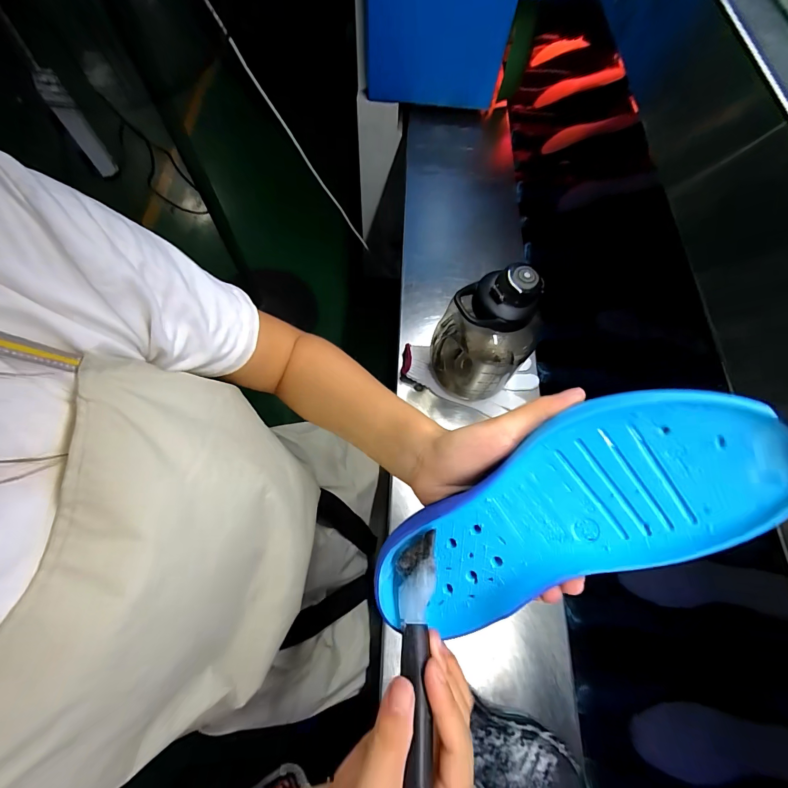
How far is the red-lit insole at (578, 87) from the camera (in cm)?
97.9
